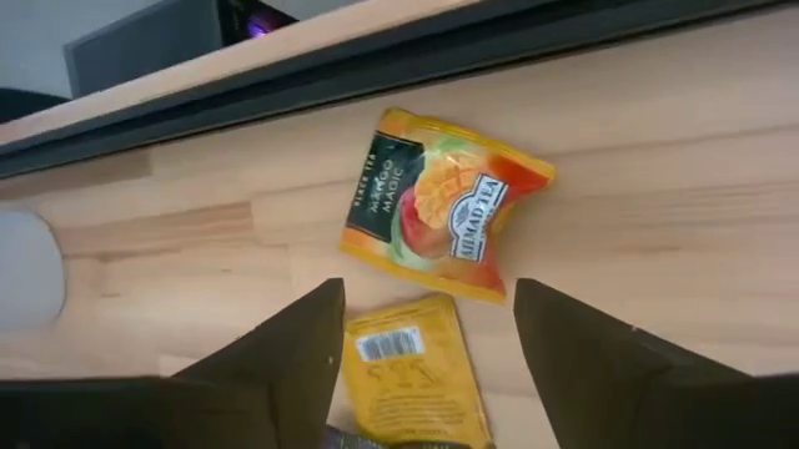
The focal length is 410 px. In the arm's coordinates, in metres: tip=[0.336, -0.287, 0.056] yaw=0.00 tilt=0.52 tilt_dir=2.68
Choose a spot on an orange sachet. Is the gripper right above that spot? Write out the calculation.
Orange sachet: at (440, 205)
Spot straight below the gripper: (482, 261)
Gap right in the image ≈ -0.018 m
Gap up in the image ≈ 0.021 m
Image right, in the arm's axes = (cos(yaw), sin(yaw)) = (cos(0.00), sin(0.00)) = (1.000, 0.000)
Image up, in the arm's axes = (-sin(yaw), cos(yaw)) = (0.000, 1.000)
Move = gap right × image right + gap up × image up = -0.018 × (1.000, 0.000) + 0.021 × (0.000, 1.000) = (-0.018, 0.021) m
Target = tip + move = (0.336, -0.287) + (-0.018, 0.021) = (0.318, -0.266) m
Distance to move = √((-0.018)² + 0.021²) = 0.028 m
Lined up (within 0.02 m)? 0.028 ≥ 0.02, so no
